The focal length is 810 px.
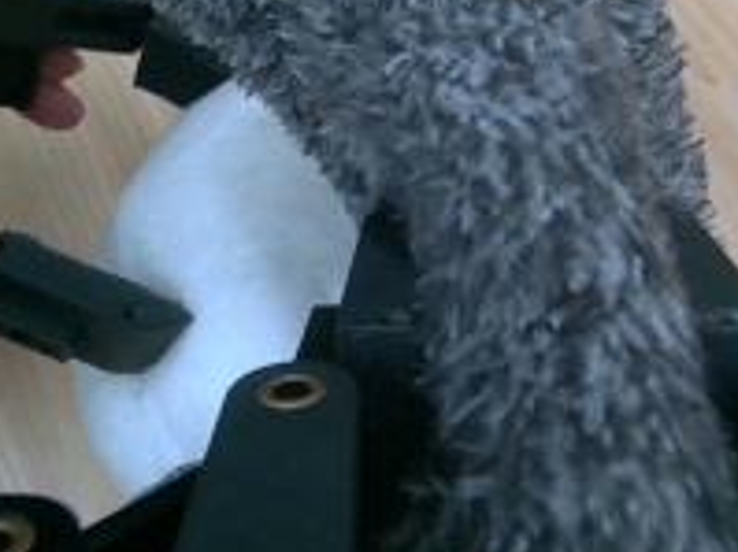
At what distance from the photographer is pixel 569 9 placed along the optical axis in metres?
0.08

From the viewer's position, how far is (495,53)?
0.08m

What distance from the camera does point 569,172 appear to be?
0.248 ft

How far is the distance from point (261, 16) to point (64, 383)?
0.21m

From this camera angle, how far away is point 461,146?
7.9 cm

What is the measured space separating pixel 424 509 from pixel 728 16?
0.28 meters

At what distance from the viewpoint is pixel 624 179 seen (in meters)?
0.08

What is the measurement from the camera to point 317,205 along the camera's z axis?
16.3 cm

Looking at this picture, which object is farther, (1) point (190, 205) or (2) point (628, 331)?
(1) point (190, 205)

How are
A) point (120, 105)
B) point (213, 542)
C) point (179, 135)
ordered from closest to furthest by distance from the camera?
point (213, 542) → point (179, 135) → point (120, 105)

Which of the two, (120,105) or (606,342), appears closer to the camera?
(606,342)

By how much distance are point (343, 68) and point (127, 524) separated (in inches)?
1.98

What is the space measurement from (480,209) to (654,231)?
0.057 feet

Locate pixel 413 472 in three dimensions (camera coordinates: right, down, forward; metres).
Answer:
(0.005, 0.019, 0.080)

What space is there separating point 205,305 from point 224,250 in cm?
1.2

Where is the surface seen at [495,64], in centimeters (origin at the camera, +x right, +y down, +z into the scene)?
(1.3, -2.2, 8.0)

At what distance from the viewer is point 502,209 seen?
0.249 ft

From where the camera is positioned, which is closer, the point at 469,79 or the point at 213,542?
the point at 213,542

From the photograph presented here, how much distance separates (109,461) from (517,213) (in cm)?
13.9

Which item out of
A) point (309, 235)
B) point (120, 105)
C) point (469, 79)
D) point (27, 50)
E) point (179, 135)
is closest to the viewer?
point (469, 79)

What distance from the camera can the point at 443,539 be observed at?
0.08 meters

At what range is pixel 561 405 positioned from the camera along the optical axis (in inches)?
2.74

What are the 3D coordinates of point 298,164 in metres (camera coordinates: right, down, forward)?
(-0.014, -0.023, 0.167)
